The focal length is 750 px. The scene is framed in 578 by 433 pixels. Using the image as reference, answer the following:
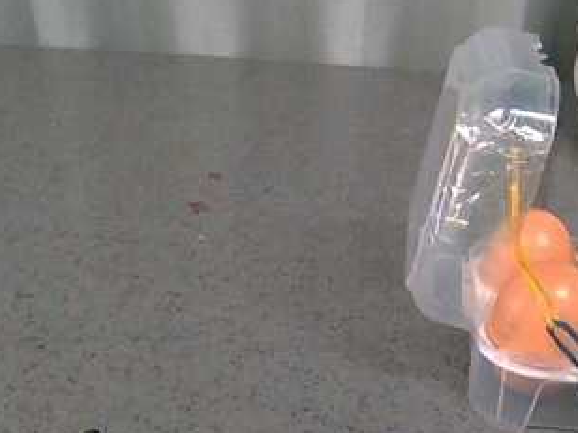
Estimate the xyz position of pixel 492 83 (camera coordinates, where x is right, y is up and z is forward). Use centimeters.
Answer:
(6.4, 4.1, 23.5)

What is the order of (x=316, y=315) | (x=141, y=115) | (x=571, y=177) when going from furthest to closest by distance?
1. (x=141, y=115)
2. (x=571, y=177)
3. (x=316, y=315)

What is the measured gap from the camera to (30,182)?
1.638 ft

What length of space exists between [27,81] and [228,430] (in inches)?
20.39

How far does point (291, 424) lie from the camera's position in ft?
0.941

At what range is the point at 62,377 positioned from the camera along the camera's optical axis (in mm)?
316

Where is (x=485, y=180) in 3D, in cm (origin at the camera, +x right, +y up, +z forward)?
(6.3, 1.1, 24.0)

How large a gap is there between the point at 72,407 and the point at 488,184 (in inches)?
7.19

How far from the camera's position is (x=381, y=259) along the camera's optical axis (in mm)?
408

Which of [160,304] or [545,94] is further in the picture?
[160,304]

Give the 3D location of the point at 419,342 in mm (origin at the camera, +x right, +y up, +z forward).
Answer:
(60, -58, 338)

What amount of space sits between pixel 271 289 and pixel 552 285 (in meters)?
0.152

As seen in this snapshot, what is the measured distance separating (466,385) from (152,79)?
20.00 inches

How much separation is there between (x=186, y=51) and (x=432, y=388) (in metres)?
0.566

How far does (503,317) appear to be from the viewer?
27.8 cm

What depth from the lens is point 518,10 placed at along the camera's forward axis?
28.52 inches

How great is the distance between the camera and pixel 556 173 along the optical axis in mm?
533

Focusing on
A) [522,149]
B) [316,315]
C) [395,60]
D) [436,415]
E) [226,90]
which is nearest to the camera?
[522,149]

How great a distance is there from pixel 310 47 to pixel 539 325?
0.550 m

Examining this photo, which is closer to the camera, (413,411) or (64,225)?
(413,411)

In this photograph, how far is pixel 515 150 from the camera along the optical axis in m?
0.228

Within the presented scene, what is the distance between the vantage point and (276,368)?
12.60 inches
